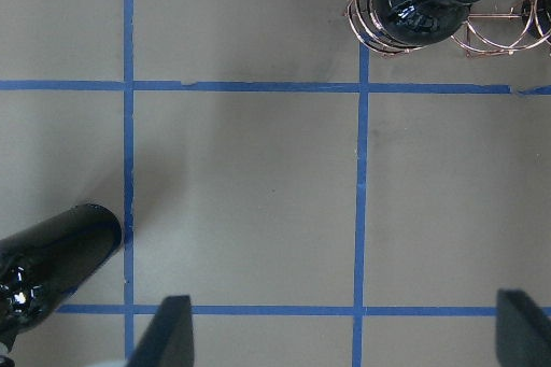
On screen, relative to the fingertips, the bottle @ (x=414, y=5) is higher.
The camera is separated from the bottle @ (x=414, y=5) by 0.337 m.
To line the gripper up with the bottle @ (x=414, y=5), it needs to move 0.063 m right.
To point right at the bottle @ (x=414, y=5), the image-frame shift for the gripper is up.
